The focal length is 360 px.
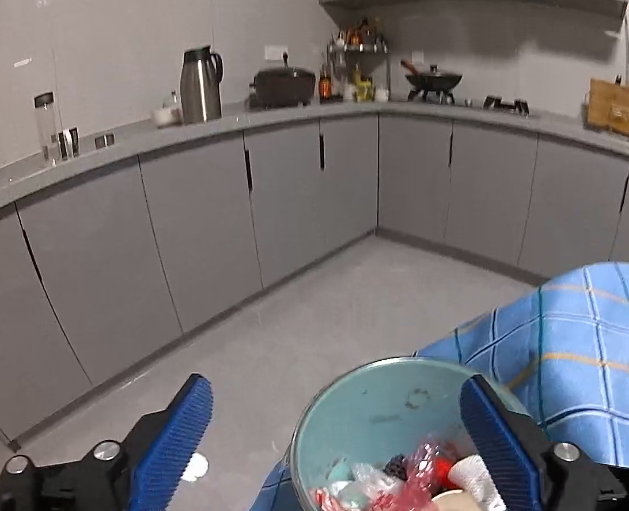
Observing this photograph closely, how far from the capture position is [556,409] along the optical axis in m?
0.26

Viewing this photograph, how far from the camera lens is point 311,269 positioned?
5.851 ft

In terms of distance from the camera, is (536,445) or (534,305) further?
(534,305)

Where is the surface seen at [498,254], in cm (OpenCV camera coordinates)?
(90.1, -1.7, 158.4)

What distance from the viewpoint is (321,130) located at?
148.2 cm

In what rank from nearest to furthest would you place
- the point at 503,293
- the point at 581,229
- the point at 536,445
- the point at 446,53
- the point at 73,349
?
the point at 536,445
the point at 73,349
the point at 581,229
the point at 503,293
the point at 446,53

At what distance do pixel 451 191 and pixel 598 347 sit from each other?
144.8cm

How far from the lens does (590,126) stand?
1372 millimetres

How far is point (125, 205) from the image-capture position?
943mm

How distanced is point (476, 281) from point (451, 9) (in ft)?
5.47

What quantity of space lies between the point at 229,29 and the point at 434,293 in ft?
5.53

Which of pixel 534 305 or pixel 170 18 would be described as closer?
pixel 534 305

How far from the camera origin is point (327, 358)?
47.88 inches

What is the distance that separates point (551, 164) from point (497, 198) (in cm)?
31.9

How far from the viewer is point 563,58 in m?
1.38

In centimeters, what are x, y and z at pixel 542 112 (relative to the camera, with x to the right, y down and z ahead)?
(126.5, -84.4, 159.0)

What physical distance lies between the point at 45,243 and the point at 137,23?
42.93 inches

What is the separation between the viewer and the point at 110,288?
3.177 ft

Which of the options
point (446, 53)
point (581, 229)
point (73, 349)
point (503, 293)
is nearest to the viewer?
point (73, 349)

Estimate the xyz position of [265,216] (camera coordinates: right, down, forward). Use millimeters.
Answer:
(-194, -156, 1388)

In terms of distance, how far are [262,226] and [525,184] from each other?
1154 millimetres

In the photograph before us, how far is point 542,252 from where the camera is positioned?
140.8 cm

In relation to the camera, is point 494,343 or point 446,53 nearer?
point 494,343
